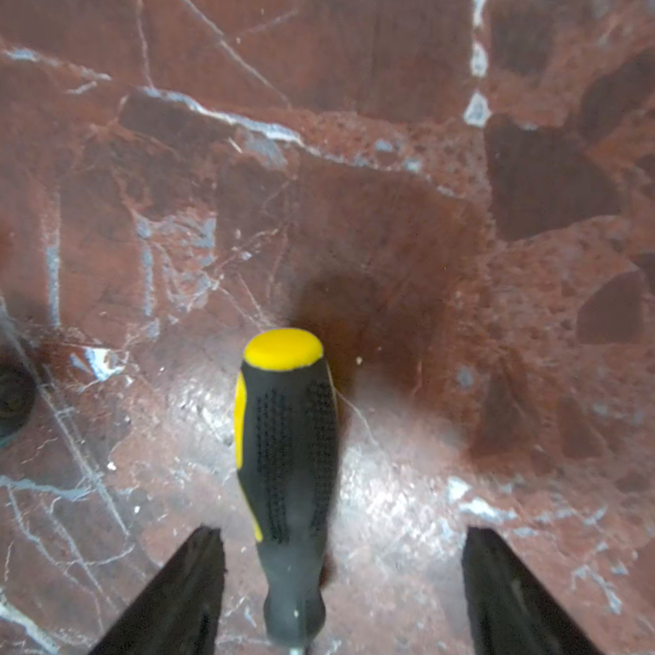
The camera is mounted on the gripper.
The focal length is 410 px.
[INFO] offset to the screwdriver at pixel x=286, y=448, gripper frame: left: 1.3 cm, up: 2.3 cm, forward: 0.4 cm
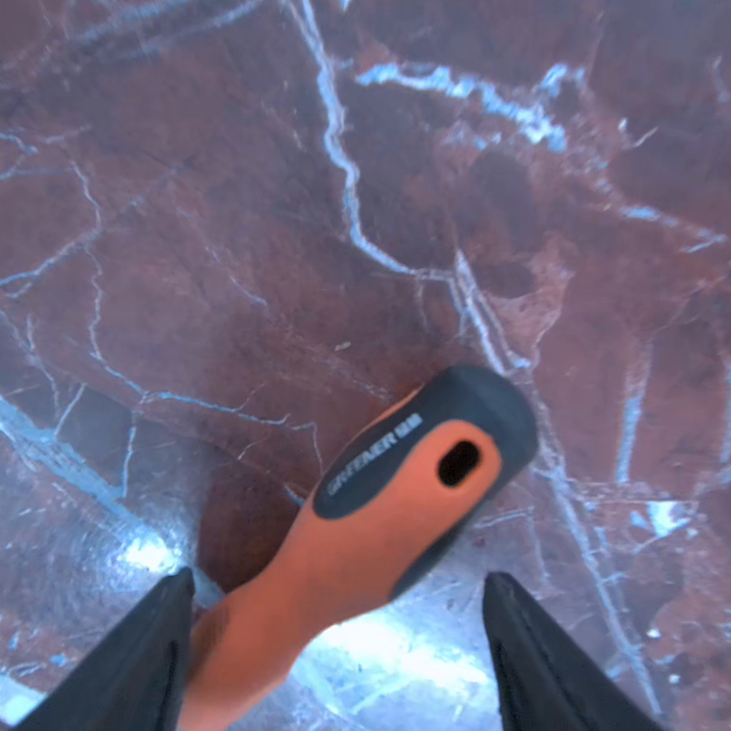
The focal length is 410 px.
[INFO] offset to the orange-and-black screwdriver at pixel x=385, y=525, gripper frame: right: 1.0 cm, up: 2.7 cm, back: 0.5 cm
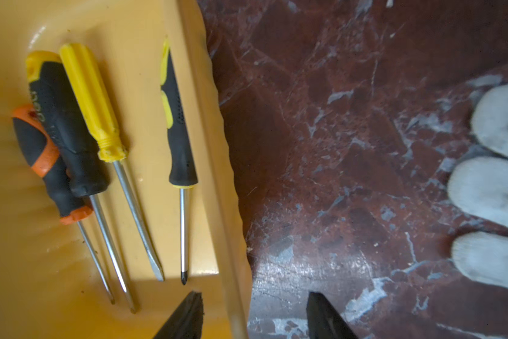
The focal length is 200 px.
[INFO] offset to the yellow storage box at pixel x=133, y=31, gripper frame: left: 8.2 cm, up: 11.1 cm, forward: 10.0 cm
